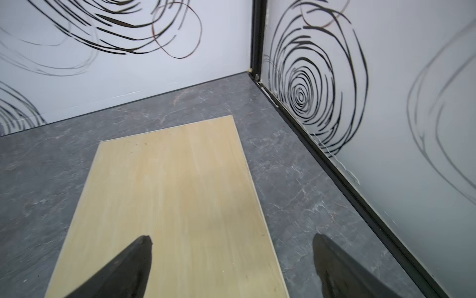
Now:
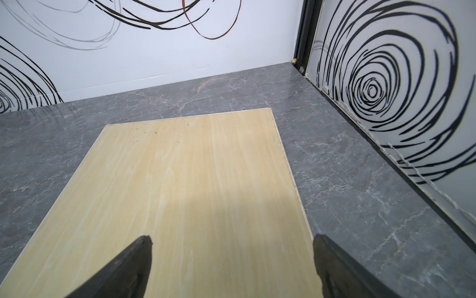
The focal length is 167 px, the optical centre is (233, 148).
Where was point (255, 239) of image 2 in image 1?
[225, 205]
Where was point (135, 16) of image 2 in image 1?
[111, 45]
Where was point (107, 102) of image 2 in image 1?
[94, 120]
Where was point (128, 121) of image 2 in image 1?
[118, 136]
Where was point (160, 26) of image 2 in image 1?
[134, 51]
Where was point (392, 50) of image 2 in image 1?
[307, 71]
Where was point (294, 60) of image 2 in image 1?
[250, 70]
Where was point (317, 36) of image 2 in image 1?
[265, 51]
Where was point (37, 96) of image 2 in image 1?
[19, 120]
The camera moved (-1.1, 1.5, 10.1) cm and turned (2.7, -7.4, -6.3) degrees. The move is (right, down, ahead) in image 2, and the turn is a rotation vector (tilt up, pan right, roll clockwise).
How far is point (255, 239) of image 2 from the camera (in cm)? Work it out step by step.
Match in image 1: (225, 205)
Lens distortion: small, but non-square pixels can throw off triangulation
Depth by eye ≈ 16.5 cm
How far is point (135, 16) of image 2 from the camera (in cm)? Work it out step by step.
Match in image 1: (111, 45)
Lens distortion: small, but non-square pixels can throw off triangulation
Depth by eye ≈ 34.2 cm
